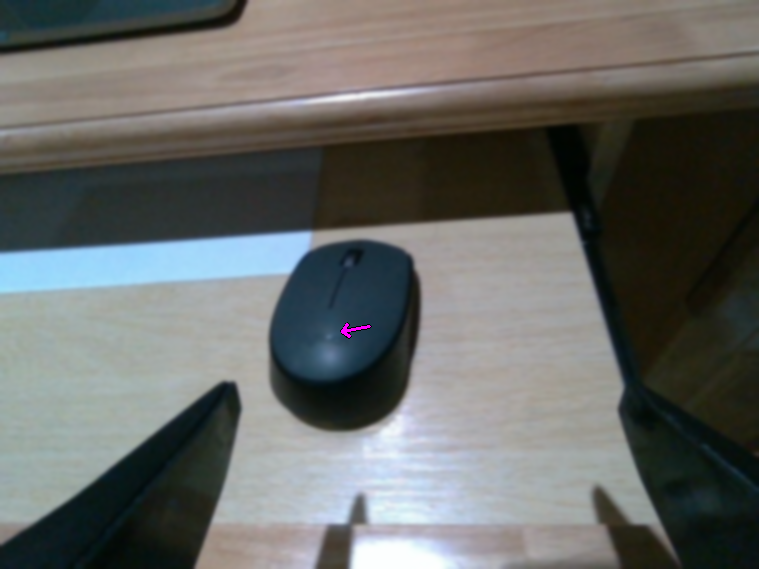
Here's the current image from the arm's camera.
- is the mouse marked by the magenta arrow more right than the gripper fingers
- No.
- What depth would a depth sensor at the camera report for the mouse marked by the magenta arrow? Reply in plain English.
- Around 19.0 cm.
